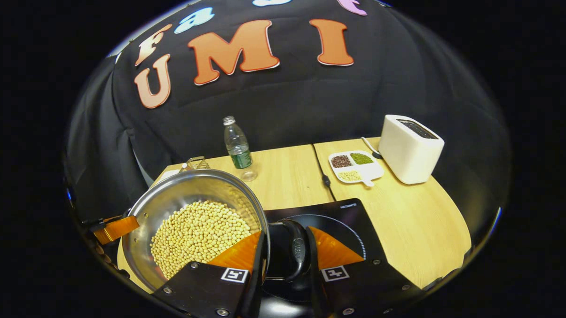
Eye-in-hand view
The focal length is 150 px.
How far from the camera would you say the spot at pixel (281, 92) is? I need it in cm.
Somewhere near 57.1 cm.
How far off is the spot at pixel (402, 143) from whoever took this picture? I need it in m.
Depth: 0.317 m.
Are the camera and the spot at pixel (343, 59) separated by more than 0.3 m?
Yep
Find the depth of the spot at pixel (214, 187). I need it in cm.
About 22.2 cm from the camera.
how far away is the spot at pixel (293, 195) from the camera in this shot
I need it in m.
The camera is 0.400 m from the spot at pixel (293, 195).
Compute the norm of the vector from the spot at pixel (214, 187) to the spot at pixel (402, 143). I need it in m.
roughly 0.458 m
